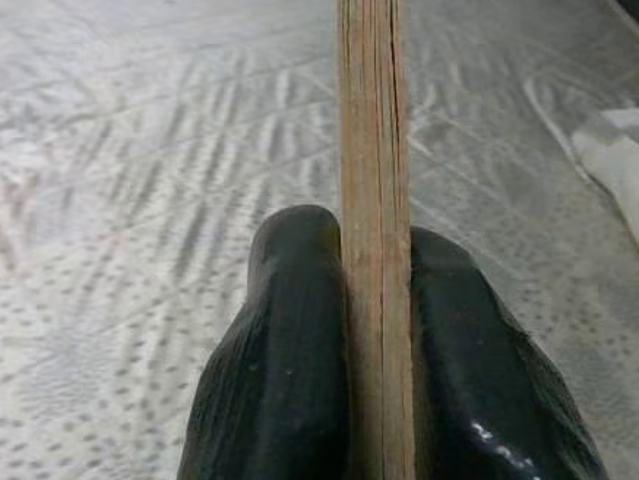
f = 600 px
Prompt: What's the camera's distance to the point at 246,37? Use a full sentence.
Response: Measured from the camera, the point at 246,37 is 0.921 m away.

Prompt: Is the gap between the camera and the point at 585,303 smaller than 0.4 m?
Response: No

Prompt: Tell me the distance from the camera to the point at 433,293. Use a full sentence.
Response: The distance from the camera to the point at 433,293 is 0.071 m.

Prompt: Tell me the distance from the camera to the point at 0,414. Use a full sentence.
Response: The point at 0,414 has a depth from the camera of 0.446 m.

Prompt: Which is closer to where the photo was taken from, the point at 356,198 or the point at 452,38? Use a full sentence.
Response: Between the point at 356,198 and the point at 452,38, the one more in the foreground is the point at 356,198.

